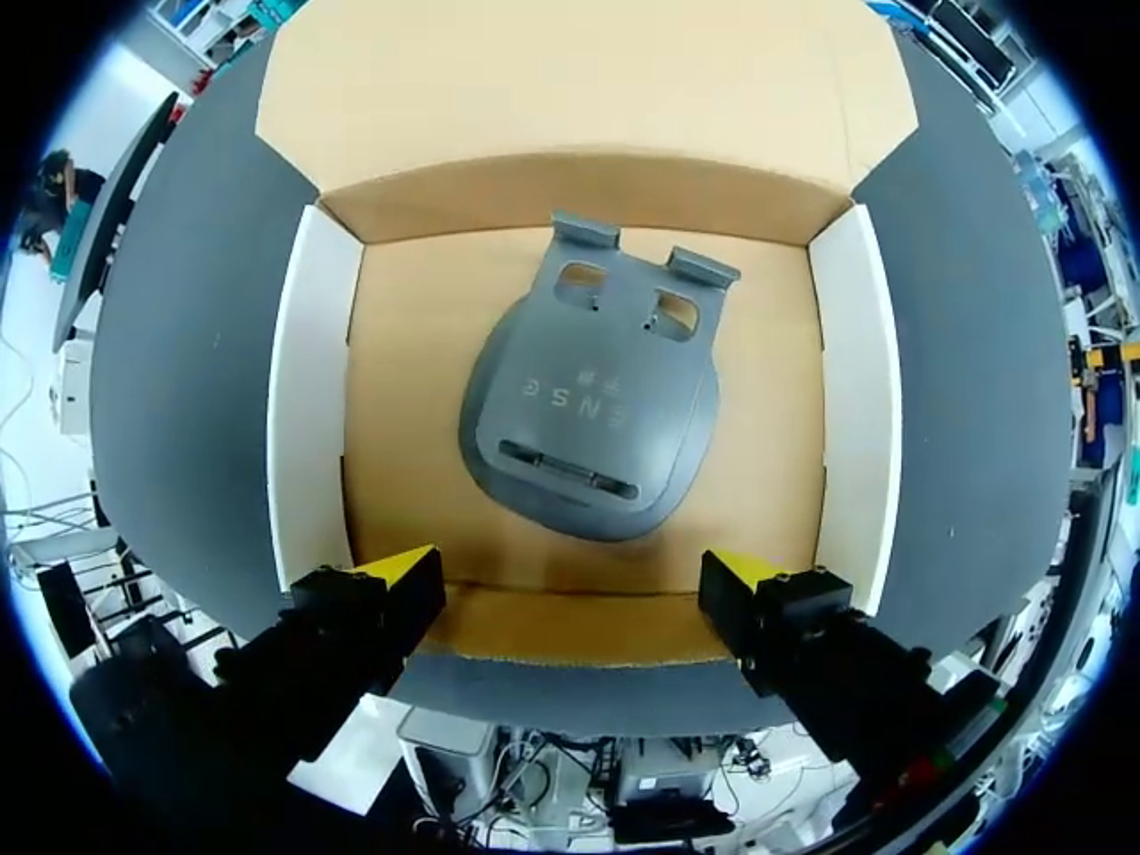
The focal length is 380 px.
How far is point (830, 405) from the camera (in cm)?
11.2
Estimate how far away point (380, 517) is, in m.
0.13
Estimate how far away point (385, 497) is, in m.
0.13
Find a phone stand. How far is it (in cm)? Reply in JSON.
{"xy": [595, 423], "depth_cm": 10.4}
